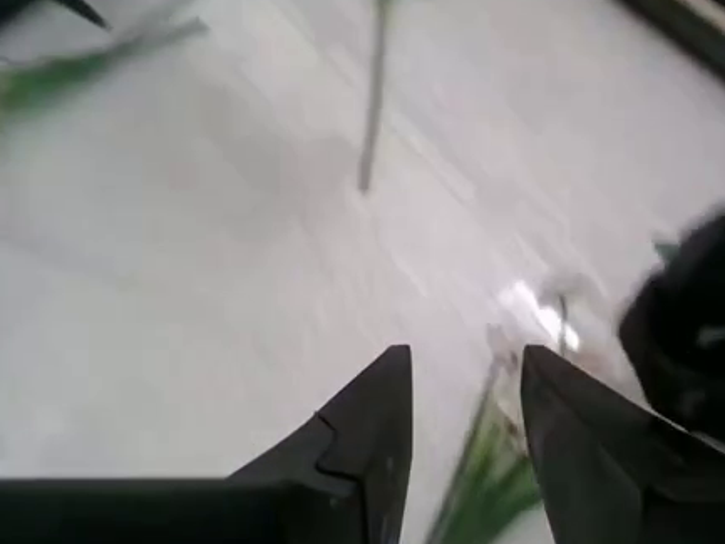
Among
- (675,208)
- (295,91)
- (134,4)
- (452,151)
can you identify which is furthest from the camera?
(134,4)

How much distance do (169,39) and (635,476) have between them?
623mm

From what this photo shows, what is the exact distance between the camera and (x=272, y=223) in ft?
1.510

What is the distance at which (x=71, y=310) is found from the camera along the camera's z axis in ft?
1.608

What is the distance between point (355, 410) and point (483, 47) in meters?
0.451

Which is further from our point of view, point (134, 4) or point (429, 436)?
point (134, 4)

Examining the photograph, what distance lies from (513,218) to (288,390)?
209 mm

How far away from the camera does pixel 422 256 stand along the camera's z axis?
0.407 metres

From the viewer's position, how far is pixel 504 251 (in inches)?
15.25

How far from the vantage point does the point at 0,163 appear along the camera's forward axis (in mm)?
579

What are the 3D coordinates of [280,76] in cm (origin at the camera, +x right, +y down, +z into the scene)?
(-7.5, -18.3, 51.5)

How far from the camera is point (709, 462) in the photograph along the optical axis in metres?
0.058

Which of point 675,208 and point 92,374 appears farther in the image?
point 92,374

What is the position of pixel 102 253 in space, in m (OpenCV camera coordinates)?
(-0.228, -0.016, 0.502)

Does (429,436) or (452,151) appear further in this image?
(452,151)

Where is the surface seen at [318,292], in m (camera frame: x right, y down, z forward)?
(-0.032, 0.016, 0.424)

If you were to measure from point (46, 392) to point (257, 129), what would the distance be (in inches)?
11.14

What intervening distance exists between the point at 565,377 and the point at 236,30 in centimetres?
55.5

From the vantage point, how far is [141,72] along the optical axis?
22.42 inches

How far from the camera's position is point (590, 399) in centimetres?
7.6

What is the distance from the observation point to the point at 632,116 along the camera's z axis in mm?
393

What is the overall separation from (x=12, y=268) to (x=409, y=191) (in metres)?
0.373

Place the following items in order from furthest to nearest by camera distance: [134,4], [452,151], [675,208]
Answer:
[134,4] > [452,151] > [675,208]
